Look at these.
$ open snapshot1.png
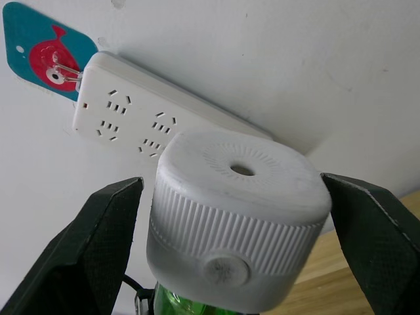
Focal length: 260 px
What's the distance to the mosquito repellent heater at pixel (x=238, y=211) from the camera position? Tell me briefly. Depth: 0.067 m.
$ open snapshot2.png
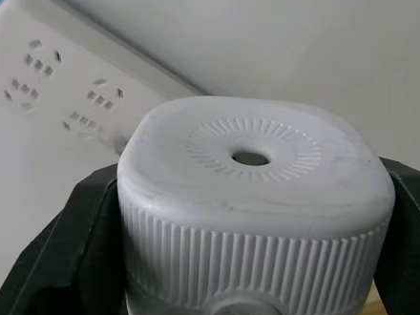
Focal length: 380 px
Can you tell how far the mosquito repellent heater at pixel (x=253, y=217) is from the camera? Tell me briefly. 0.063 m.
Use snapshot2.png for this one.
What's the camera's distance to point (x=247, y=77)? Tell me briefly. 0.247 m from the camera.
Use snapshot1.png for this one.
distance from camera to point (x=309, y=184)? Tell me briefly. Point (x=309, y=184) sits about 0.082 m away.
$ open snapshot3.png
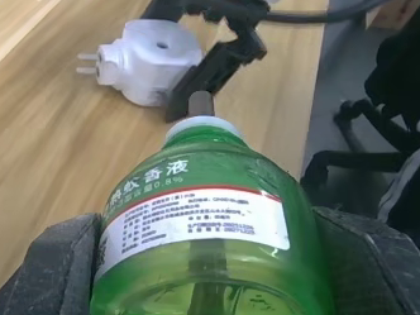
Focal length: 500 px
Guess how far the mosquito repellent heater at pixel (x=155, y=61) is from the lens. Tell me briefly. About 0.344 m.
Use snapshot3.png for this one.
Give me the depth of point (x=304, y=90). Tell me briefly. I'd estimate 0.445 m.
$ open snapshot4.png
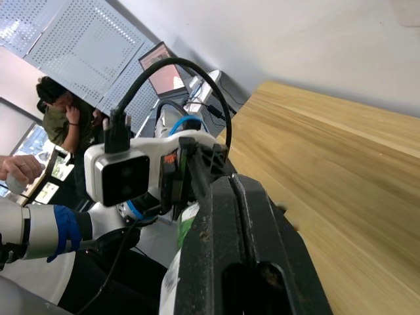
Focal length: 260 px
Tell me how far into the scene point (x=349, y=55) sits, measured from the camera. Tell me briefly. 0.378 m, roughly.
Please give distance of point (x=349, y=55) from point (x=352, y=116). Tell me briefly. Looks like 0.101 m.
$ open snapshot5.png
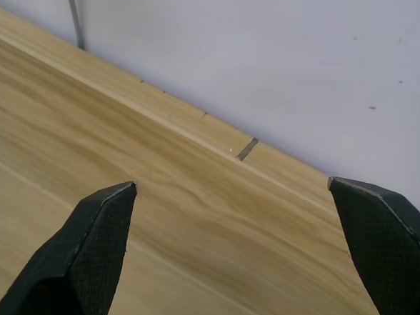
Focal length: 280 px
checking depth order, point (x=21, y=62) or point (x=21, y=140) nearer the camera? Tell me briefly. Point (x=21, y=140).
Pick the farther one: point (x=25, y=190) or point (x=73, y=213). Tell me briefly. That would be point (x=25, y=190).
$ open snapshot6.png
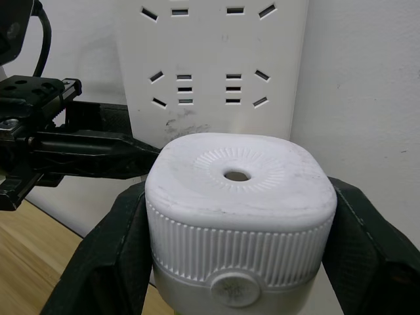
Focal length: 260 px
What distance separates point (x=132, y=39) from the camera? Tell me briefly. 0.101 m from the camera.
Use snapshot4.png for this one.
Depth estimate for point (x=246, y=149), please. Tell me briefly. It's 0.566 m away.
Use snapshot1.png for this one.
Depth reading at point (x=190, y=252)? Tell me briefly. Estimated at 0.074 m.
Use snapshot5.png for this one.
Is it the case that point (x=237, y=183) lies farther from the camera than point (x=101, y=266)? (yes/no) yes
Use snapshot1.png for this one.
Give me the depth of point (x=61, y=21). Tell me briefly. Roughly 0.200 m.
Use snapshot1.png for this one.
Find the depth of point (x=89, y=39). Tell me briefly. 0.208 m, roughly.
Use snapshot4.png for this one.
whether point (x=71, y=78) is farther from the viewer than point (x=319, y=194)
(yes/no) yes
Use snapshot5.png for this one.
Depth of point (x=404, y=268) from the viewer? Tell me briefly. 0.063 m.
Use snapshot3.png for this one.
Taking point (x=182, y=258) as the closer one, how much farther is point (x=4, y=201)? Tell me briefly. Just about 0.200 m.
